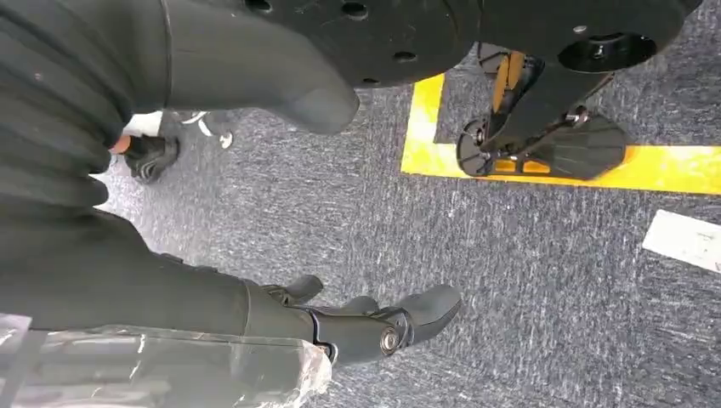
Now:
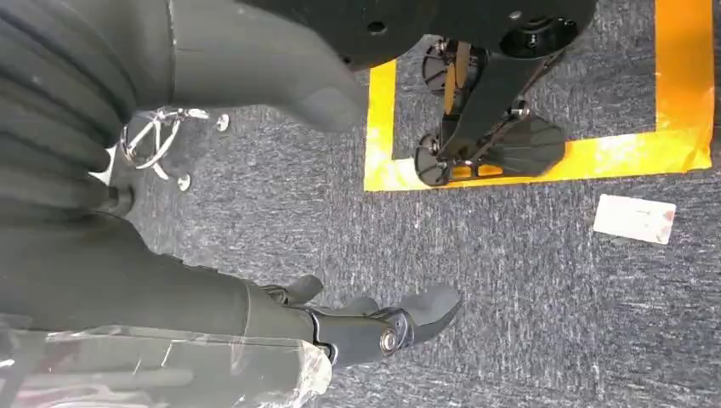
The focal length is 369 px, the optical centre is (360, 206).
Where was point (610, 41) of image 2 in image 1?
[705, 33]
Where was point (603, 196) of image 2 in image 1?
[660, 212]
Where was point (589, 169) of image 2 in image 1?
[649, 180]
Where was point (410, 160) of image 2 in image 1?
[452, 145]
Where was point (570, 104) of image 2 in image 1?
[640, 103]
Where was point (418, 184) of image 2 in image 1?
[458, 171]
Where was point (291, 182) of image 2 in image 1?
[328, 153]
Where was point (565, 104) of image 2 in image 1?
[635, 104]
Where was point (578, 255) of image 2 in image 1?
[620, 271]
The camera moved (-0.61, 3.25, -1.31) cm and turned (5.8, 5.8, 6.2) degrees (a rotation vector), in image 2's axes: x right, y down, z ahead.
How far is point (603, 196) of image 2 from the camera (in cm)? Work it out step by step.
Match in image 1: (660, 212)
Lens distortion: small
With the camera's turn undone = (660, 212) rotated by (-5.8, -5.8, -6.2) degrees = (604, 219)
Parallax in y = 219 - 196 = 23 px
Pixels from centre = 219 - 206 = 13 px
Depth = (focal length * move down - pixels from centre * move ahead) / parallax = (369 * 3.25 - 13 * (-1.31)) / 23 = (1199.25 - (-17.03)) / 23 = 1216.28 / 23 = 52.9 cm
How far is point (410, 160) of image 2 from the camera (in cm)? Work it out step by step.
Match in image 1: (452, 145)
Lens distortion: small
With the camera's turn undone = (452, 145) rotated by (-5.8, -5.8, -6.2) degrees = (407, 176)
Parallax in y = 176 - 160 = 16 px
Pixels from centre = 176 - 206 = -30 px
Depth = (focal length * move down - pixels from centre * move ahead) / parallax = (369 * 3.25 - (-30) * (-1.31)) / 16 = (1199.25 - 39.3) / 16 = 1159.95 / 16 = 72.5 cm
